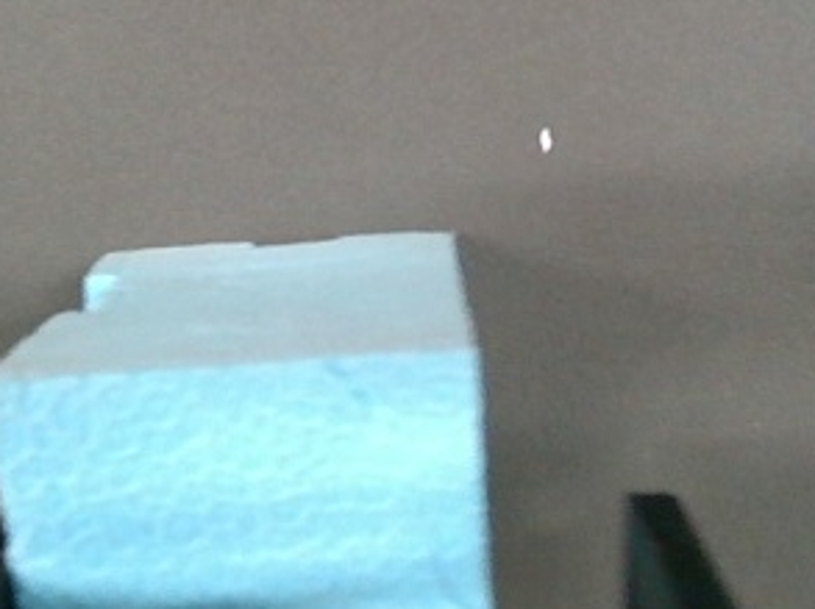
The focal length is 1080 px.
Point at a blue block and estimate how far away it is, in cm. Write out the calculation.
Position in the image: (237, 449)
Edges: (8, 548), (486, 515)
Size in pixels = √((486 − 8)² + (548 − 515)²) = 479 px
Real size ≈ 5.6 cm
Distance = focal length × real size ÷ size in pixels = 1080 × 5.6 ÷ 479 = 12.6 cm
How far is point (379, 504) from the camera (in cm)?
12.6
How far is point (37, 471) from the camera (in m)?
0.124
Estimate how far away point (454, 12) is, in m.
0.182
